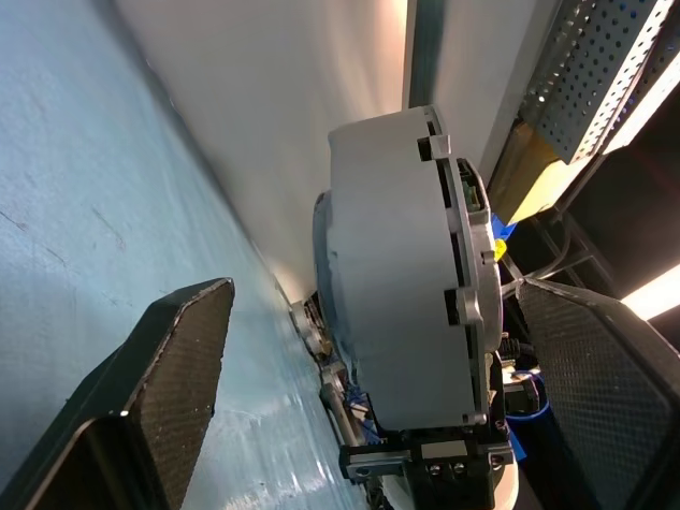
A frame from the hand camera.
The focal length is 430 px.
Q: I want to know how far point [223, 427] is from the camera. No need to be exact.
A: It's roughly 26 cm from the lens.
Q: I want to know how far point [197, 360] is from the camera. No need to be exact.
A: It's roughly 8 cm from the lens.
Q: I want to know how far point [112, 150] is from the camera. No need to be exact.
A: It's roughly 28 cm from the lens.
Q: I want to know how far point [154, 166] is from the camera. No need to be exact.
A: It's roughly 37 cm from the lens.
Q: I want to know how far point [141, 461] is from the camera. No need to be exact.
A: It's roughly 6 cm from the lens.
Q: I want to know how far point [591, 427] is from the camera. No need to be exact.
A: It's roughly 7 cm from the lens.
